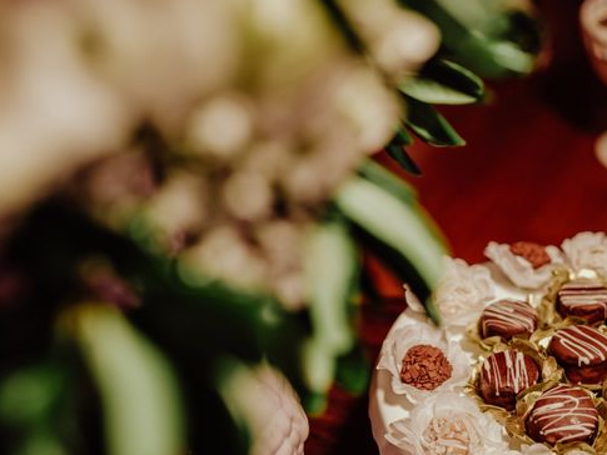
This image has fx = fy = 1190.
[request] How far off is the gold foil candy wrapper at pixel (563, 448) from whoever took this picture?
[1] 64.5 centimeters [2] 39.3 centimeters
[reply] [1]
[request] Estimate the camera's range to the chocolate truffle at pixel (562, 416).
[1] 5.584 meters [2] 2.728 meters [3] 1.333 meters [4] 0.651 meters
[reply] [4]
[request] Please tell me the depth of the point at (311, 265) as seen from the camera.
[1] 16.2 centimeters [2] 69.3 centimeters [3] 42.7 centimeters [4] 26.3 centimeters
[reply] [3]
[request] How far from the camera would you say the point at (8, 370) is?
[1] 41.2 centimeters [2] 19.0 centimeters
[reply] [1]
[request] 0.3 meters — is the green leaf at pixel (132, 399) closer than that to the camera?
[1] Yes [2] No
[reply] [2]
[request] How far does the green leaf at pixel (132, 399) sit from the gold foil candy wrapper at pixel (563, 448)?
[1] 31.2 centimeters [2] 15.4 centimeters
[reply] [1]
